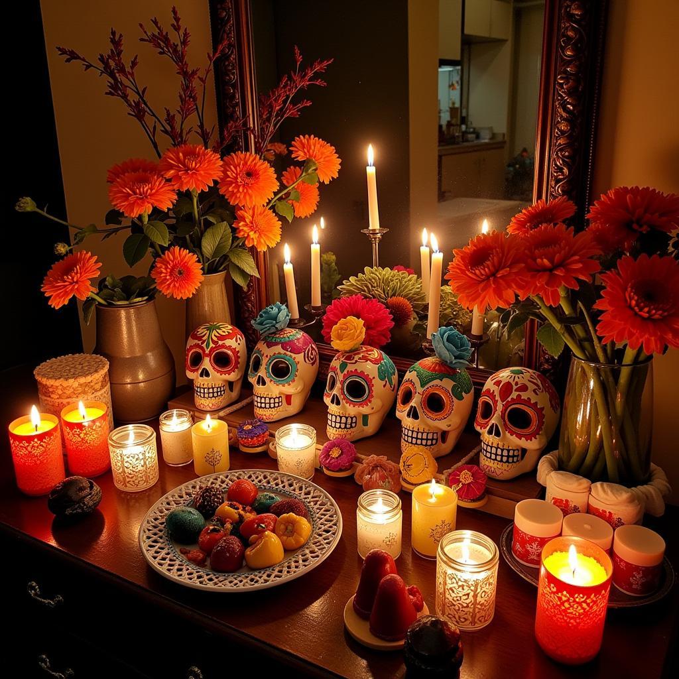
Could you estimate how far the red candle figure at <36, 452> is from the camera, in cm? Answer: That's 141.1 cm.
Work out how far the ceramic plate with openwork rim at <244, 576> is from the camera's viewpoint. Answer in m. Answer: It's about 1.246 m away.
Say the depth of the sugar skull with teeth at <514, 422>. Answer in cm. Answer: The camera is 134.3 cm from the sugar skull with teeth at <514, 422>.
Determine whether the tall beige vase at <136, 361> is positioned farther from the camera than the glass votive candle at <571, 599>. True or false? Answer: true
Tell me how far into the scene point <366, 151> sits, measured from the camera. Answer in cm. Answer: Estimated at 150.2 cm.
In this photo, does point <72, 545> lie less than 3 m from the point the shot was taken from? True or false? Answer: true
